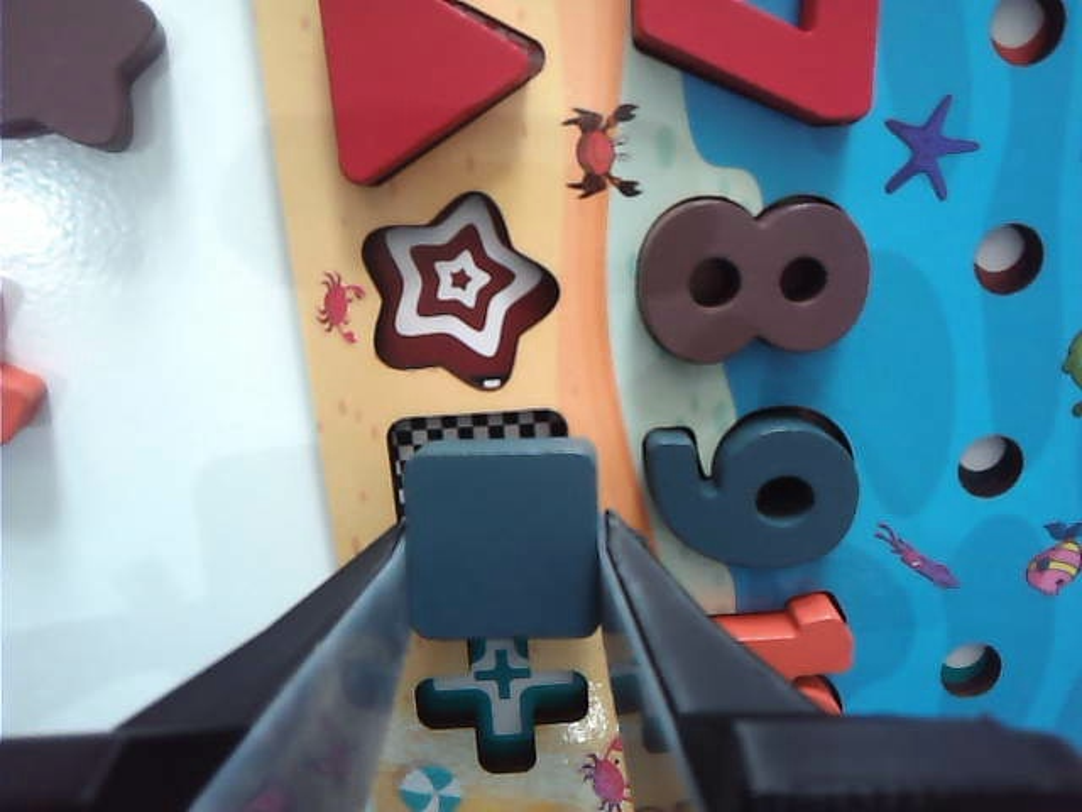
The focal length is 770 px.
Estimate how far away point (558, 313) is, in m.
0.138
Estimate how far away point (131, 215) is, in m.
0.132
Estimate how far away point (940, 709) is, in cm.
16.1
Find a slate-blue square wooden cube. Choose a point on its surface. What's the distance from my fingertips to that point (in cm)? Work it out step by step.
Where the fingertips would meet: pixel (504, 540), depth ≈ 13.7 cm
Slate-blue square wooden cube: pixel (501, 511), depth ≈ 12.6 cm
Forward = object depth − fingertip depth = 12.6 − 13.7 = -1.1 cm
Right of the fingertips ≈ 0.0 cm
Down from the fingertips ≈ -0.7 cm
Straight-line distance = √(forward² + right² + down²) = √((-1.1)² + 0.0² + (-0.7)²) = 1.3 cm
